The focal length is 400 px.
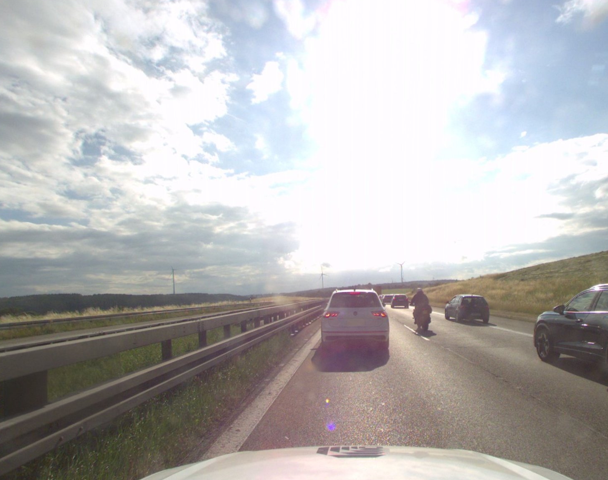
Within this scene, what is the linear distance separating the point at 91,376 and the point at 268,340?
5.79m

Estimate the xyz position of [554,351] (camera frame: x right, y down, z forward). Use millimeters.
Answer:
(5237, 2253, 7737)

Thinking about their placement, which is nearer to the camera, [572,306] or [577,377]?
[577,377]

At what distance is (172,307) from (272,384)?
35.4 m

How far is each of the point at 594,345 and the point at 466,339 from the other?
20.1 ft

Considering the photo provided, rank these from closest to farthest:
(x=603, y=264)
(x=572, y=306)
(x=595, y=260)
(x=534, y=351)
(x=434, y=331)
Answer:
(x=572, y=306) < (x=534, y=351) < (x=434, y=331) < (x=603, y=264) < (x=595, y=260)

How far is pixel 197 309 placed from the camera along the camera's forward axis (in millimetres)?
42743

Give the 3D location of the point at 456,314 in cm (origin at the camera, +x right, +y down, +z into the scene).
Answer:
(801, 378, 2017)

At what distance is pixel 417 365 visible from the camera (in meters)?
8.06

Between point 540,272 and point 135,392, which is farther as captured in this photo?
point 540,272

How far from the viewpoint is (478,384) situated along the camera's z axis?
6131mm

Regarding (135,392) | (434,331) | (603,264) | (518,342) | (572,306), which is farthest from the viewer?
(603,264)

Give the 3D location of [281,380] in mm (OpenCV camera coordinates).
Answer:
(-377, 2453, 6976)

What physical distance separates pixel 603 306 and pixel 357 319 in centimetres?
526

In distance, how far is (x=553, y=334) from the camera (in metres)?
7.84

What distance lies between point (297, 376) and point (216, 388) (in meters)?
1.96

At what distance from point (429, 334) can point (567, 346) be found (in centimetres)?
670

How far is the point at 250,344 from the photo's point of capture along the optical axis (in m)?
8.64

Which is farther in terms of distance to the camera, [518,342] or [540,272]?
[540,272]

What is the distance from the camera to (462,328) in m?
16.1

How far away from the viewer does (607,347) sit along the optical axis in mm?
6019

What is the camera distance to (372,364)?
829 cm

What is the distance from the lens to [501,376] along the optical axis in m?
6.67
